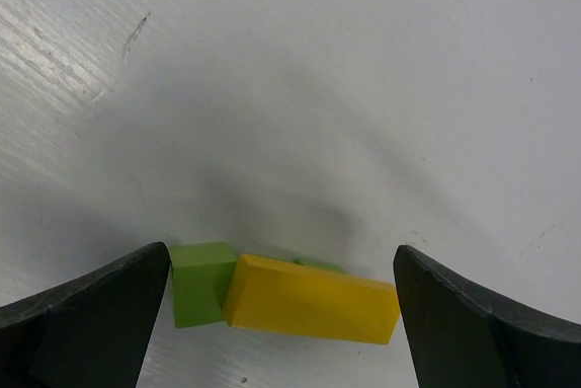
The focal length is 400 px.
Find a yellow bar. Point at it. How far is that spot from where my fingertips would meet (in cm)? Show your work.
Where the fingertips would meet: at (278, 253), depth ≈ 14.9 cm
Yellow bar: at (275, 296), depth ≈ 15.0 cm
Forward = object depth - fingertip depth = 15.0 - 14.9 = 0.1 cm
Right of the fingertips ≈ -0.1 cm
Down from the fingertips ≈ 1.6 cm
Total distance = √(forward² + right² + down²) = √(0.1² + (-0.1)² + 1.6²) = 1.6 cm
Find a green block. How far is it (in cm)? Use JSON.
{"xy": [202, 266], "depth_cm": 14.9}
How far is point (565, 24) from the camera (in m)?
0.226
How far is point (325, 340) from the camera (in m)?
0.209
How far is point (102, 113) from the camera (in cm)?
14.8
